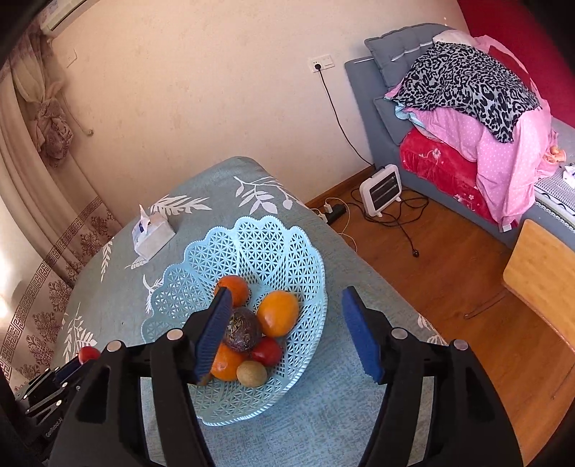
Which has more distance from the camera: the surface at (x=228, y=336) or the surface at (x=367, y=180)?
surface at (x=367, y=180)
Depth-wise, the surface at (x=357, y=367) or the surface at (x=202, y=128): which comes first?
surface at (x=357, y=367)
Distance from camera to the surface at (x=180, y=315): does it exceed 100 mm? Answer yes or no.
Yes.
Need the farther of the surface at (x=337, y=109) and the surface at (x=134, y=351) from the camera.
surface at (x=337, y=109)
